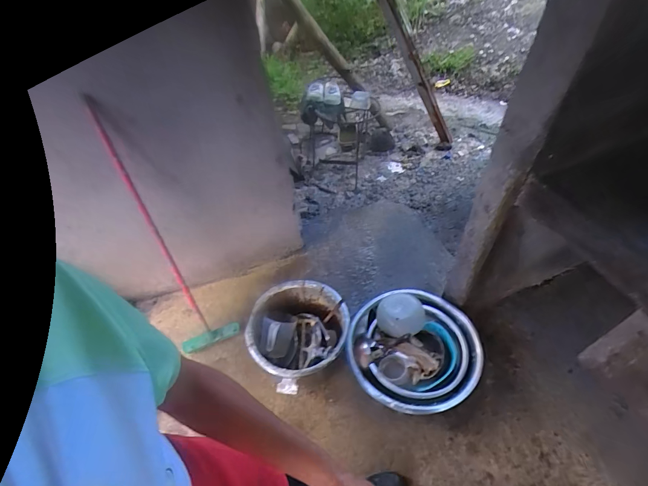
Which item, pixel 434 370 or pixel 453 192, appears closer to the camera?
pixel 434 370

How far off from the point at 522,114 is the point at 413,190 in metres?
1.31

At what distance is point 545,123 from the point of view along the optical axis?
72.2 centimetres

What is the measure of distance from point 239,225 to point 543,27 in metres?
1.35

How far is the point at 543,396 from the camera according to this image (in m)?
1.16

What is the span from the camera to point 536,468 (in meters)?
1.03

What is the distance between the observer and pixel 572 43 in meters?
0.63

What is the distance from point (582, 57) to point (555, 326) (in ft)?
3.28

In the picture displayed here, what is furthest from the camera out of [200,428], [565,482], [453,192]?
[453,192]

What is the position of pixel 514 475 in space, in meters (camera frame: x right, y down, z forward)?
(0.582, 0.711, 1.029)

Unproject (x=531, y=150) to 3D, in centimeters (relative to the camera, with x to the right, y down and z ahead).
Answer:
(48.5, -21.6, 78.7)

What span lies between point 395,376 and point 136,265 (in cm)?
106.4

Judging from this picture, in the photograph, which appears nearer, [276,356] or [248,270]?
[276,356]

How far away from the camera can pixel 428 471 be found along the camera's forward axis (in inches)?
41.76

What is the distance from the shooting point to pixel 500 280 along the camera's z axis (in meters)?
1.25

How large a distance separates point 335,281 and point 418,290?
1.377 feet

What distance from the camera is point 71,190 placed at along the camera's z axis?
1199 millimetres

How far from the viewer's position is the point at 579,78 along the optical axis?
2.113 feet

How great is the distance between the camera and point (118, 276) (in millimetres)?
1331

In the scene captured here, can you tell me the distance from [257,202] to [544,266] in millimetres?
1197

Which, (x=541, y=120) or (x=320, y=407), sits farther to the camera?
(x=320, y=407)

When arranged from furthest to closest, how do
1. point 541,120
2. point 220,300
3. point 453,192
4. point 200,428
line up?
1. point 453,192
2. point 220,300
3. point 541,120
4. point 200,428

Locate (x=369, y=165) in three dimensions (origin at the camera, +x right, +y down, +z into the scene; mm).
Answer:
(312, -534, 2328)
